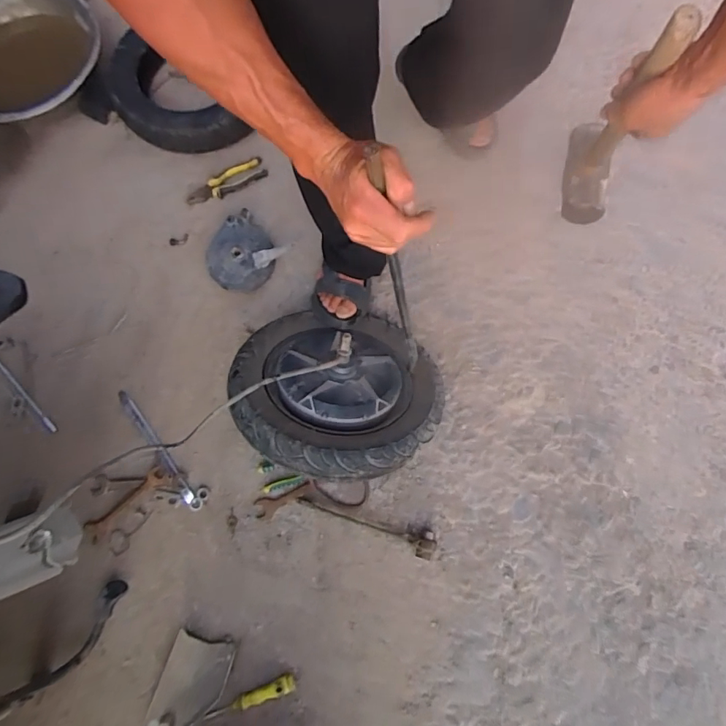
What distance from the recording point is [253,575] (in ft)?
3.054

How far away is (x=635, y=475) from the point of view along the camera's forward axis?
0.970 m

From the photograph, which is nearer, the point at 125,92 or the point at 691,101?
the point at 691,101

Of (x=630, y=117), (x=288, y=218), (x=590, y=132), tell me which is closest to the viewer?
(x=630, y=117)

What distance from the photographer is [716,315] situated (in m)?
1.038

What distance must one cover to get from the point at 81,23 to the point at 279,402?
1.172 metres

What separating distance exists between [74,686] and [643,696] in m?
1.062

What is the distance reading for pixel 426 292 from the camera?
1.043 m

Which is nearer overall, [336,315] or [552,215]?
[336,315]

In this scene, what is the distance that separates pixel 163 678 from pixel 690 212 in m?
1.480

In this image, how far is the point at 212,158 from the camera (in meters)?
1.116

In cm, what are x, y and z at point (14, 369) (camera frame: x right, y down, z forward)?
(-75.6, 1.3, 102.1)

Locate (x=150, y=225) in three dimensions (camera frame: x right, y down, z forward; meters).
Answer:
(-0.501, -0.325, 1.113)

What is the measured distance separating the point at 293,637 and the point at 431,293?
2.454 feet

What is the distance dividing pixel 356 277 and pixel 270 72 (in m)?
0.592

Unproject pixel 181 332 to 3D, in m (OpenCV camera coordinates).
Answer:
(-0.408, -0.068, 1.060)

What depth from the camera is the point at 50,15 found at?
119.4cm

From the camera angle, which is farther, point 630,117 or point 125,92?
point 125,92

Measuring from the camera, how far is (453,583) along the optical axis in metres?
0.920

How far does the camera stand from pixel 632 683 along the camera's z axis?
873mm

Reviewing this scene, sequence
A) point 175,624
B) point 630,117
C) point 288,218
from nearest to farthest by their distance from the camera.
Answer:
point 630,117 < point 175,624 < point 288,218

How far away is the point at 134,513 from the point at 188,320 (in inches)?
16.68

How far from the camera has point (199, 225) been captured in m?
1.107
